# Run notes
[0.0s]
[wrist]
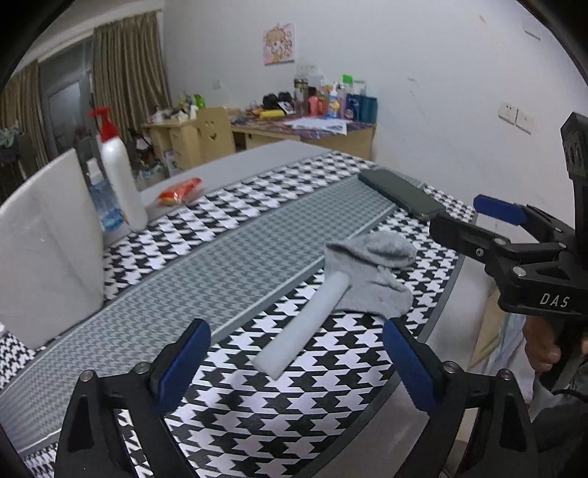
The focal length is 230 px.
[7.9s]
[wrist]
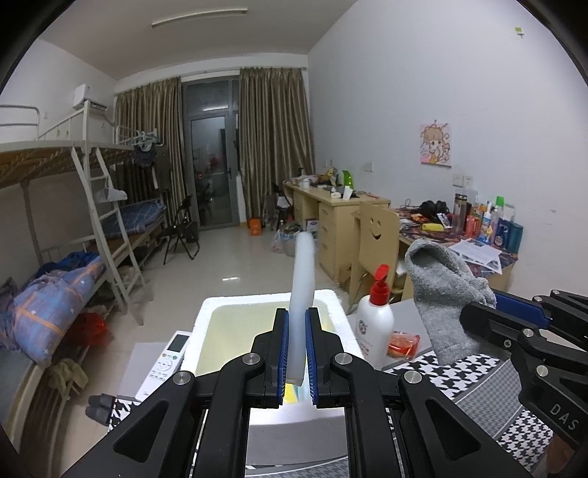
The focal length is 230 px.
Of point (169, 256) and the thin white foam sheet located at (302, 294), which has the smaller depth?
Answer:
The thin white foam sheet located at (302, 294) is closer.
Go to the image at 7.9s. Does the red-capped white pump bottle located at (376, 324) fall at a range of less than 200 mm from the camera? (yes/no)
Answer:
no
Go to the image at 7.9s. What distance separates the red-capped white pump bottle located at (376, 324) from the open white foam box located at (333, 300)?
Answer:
Roughly 71 mm in a straight line.
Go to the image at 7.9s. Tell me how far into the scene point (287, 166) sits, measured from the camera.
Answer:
Close to 3480 mm.
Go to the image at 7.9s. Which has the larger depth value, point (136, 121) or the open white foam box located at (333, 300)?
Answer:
It's point (136, 121).
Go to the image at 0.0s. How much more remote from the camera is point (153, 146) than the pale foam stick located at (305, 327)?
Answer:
My estimate is 2013 mm.
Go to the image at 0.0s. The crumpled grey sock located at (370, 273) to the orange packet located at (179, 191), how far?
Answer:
I'd say 308 mm.
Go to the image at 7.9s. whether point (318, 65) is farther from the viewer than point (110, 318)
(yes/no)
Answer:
yes
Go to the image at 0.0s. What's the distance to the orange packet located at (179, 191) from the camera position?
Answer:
That's 322 mm.
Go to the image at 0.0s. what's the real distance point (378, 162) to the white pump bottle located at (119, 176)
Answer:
About 1171 mm apart.
